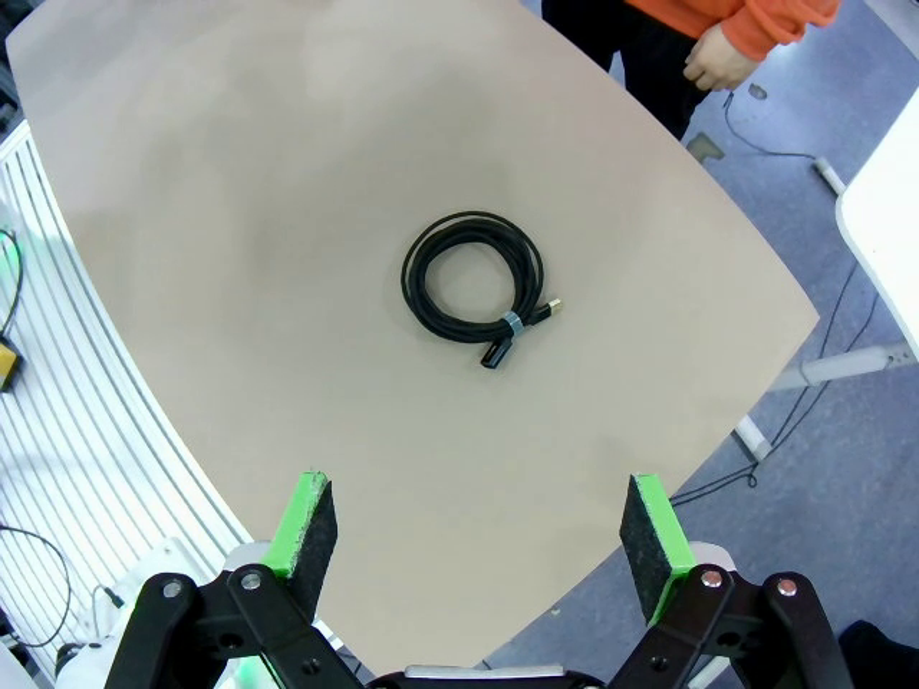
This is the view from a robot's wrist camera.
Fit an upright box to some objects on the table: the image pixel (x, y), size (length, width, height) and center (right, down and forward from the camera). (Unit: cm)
coiled black cable: [521, 254]; [13.3, 12.7, 2.5]; [1.6, -5.6, 47.1] cm

